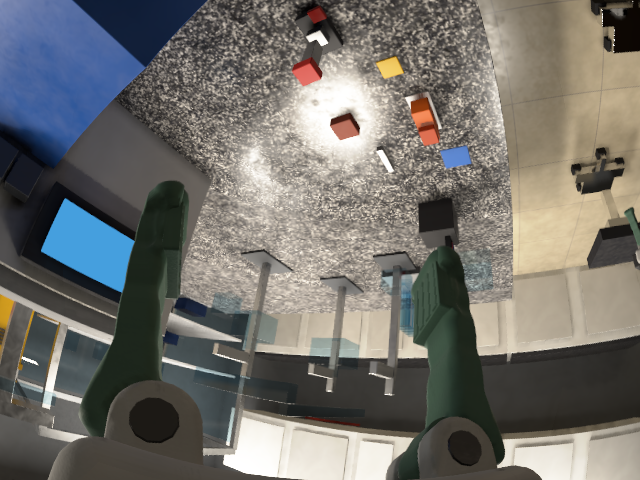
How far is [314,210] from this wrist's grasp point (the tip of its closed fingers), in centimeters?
110.4

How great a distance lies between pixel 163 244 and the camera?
0.296 feet

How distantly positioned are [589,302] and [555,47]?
3.051 metres

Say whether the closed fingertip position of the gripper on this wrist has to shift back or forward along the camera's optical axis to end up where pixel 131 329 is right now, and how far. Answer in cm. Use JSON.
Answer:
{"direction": "back", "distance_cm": 7.2}

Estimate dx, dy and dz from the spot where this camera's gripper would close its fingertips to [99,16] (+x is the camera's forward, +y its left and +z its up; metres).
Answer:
(0.168, 0.298, 0.307)

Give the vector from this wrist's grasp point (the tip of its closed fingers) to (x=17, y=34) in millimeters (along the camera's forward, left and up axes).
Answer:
(152, 479, 329)

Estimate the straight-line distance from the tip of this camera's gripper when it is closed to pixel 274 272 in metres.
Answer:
1.726

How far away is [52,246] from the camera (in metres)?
0.571

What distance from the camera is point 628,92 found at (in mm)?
1182

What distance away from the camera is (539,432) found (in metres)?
2.934

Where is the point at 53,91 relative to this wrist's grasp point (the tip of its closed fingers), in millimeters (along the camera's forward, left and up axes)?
(271, 471, 266)

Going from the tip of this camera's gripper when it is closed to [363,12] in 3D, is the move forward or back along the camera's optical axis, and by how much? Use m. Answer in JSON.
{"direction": "forward", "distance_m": 0.407}

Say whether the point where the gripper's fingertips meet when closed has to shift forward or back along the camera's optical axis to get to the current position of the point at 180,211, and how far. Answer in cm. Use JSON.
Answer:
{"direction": "back", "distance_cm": 2.8}

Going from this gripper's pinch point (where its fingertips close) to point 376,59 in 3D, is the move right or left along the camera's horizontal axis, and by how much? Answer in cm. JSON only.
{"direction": "right", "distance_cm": 12.9}

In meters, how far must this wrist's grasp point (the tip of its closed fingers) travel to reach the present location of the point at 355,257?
1.432

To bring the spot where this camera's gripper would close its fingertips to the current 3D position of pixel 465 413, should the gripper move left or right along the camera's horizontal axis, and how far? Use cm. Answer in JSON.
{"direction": "right", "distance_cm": 4.1}

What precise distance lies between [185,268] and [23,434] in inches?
159.20

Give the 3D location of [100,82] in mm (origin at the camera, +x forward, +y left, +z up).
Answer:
(399, 349, 251)

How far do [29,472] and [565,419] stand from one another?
7385 millimetres

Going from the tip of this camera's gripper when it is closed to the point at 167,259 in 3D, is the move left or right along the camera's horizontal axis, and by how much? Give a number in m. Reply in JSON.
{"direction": "left", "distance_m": 0.042}
